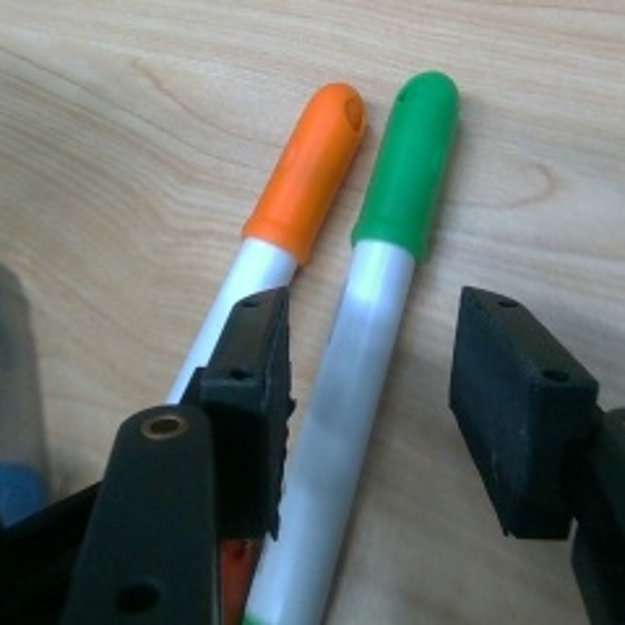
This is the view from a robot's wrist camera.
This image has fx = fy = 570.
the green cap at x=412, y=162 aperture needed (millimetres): 15
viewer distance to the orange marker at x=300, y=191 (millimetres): 136
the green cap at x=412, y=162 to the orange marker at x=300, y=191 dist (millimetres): 27
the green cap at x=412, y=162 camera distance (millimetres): 130
